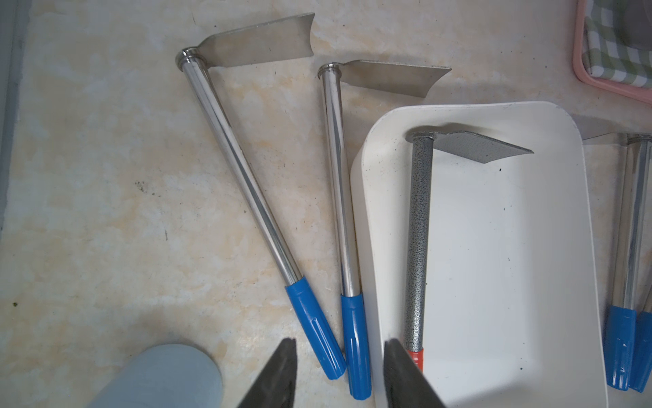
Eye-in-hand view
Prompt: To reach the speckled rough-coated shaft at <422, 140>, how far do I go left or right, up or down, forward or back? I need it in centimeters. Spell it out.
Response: right: ten centimetres, up: four centimetres, forward: nineteen centimetres

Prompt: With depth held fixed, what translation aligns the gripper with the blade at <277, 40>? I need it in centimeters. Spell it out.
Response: left: five centimetres, up: thirteen centimetres

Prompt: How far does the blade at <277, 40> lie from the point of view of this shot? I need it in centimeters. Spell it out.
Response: twenty-three centimetres

